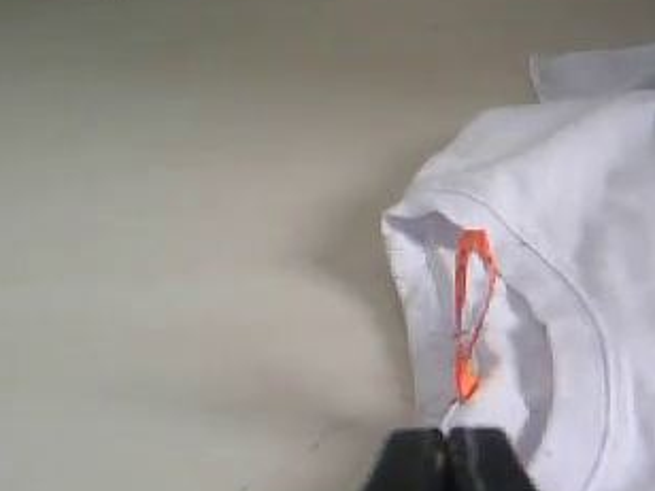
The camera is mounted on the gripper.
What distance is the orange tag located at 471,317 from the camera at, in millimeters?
I'd estimate 388mm.
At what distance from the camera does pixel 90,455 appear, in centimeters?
Pixel 90,455 sits about 36.5cm away.
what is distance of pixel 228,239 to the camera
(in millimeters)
I'd say 452mm.
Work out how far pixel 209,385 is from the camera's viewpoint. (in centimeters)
Approximately 38.3cm.
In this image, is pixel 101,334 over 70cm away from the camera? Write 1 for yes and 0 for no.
0
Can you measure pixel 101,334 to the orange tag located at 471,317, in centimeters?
Approximately 14.3cm.
